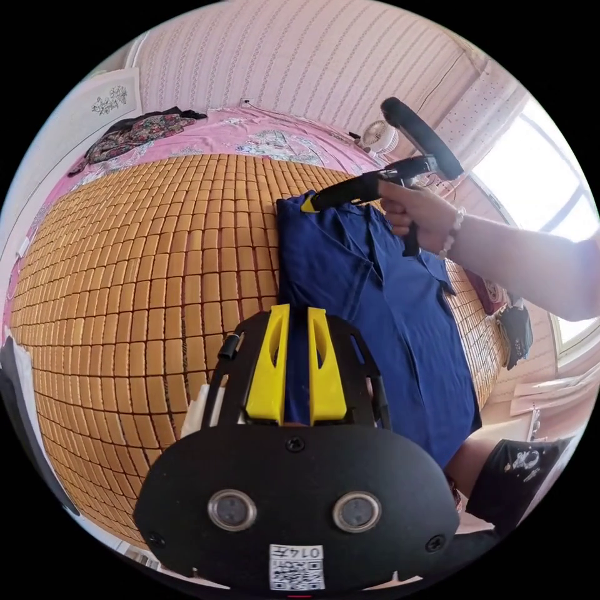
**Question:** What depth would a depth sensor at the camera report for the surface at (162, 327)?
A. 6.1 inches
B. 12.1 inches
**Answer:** A

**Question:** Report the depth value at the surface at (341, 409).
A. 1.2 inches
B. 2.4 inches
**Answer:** B

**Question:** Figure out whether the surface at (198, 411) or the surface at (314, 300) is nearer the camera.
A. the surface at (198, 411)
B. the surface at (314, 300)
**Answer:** A

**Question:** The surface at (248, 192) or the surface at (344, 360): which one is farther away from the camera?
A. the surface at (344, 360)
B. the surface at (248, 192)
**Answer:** B

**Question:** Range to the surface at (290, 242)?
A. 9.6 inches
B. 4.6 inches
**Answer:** A

